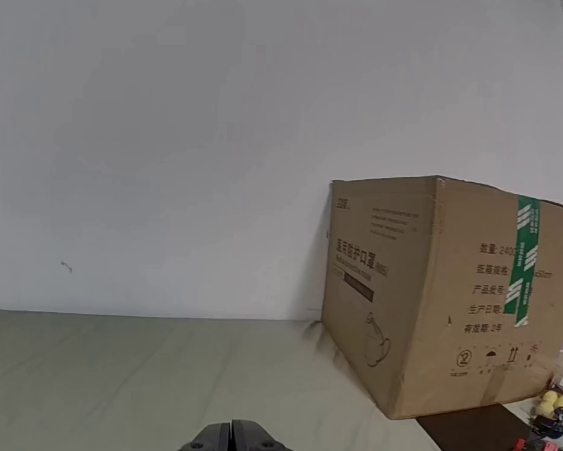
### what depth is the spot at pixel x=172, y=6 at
Around 102.4 centimeters

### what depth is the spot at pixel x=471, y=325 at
Around 62.5 centimeters

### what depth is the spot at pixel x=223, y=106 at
Around 109.2 centimeters

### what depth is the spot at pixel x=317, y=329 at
Around 110.6 centimeters

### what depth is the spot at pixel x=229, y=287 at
Around 115.1 centimeters

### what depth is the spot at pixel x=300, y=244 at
Around 118.4 centimeters

